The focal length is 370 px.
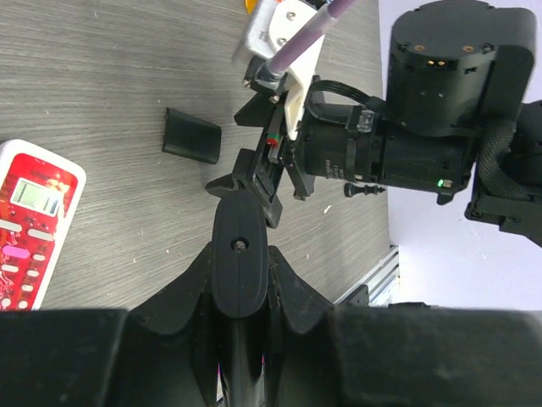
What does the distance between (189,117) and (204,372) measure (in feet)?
0.943

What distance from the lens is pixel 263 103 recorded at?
0.334 meters

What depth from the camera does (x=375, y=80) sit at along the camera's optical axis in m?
0.741

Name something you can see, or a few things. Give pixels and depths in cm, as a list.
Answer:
- remote (14, 229): 20.5 cm

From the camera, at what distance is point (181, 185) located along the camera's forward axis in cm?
33.2

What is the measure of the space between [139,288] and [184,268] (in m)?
0.049

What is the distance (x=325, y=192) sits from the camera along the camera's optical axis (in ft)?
1.868

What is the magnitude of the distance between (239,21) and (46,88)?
9.20 inches

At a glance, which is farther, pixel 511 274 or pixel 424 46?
pixel 511 274

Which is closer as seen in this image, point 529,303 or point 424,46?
point 424,46

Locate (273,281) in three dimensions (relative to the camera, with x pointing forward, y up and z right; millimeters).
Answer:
(98, -21, 0)

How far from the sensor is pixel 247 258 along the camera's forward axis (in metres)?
0.090

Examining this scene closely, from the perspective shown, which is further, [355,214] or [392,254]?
[392,254]

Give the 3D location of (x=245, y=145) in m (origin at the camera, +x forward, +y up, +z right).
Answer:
(0.407, 0.064, -0.030)

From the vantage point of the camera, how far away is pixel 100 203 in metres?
0.267

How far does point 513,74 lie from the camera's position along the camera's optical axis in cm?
19.1

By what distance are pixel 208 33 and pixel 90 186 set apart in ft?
0.647

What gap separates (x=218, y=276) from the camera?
0.283ft
